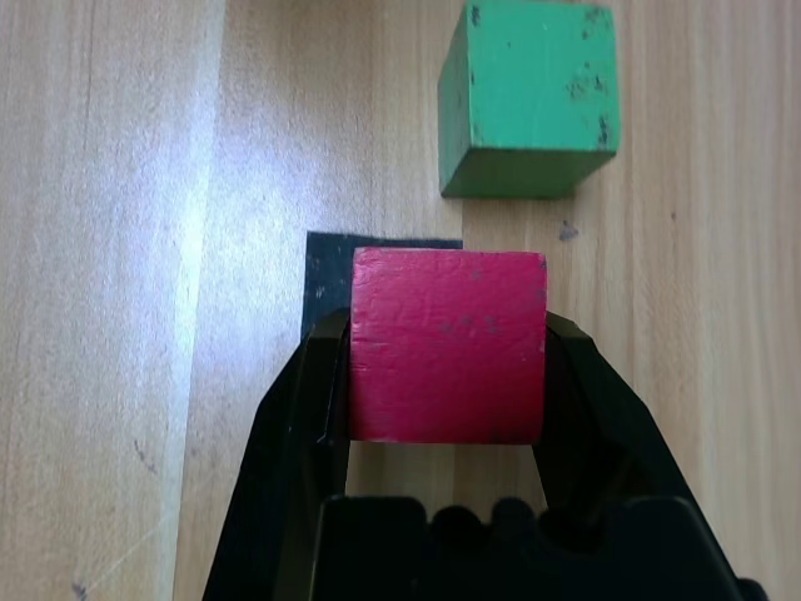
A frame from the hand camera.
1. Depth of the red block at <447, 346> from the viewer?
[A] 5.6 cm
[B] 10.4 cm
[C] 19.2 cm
B
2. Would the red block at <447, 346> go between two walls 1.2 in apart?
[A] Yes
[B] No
B
